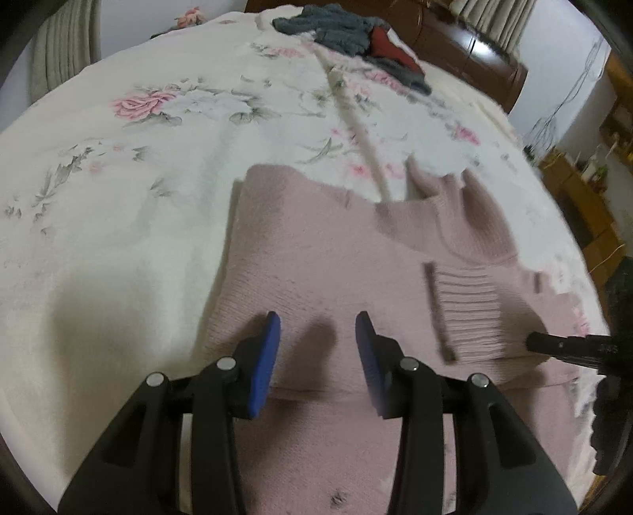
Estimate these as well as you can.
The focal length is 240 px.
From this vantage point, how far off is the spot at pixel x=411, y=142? ~35.7cm.
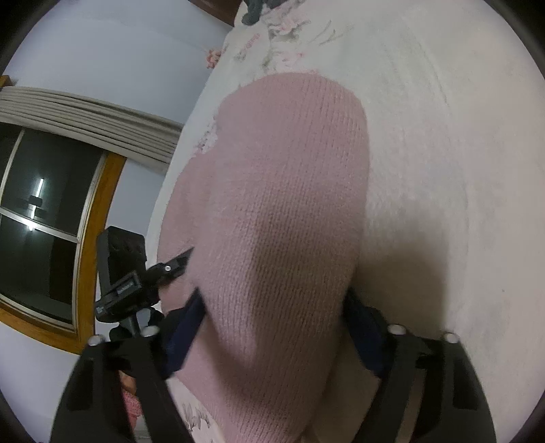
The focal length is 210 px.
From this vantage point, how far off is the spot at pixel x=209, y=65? ~115.1cm.
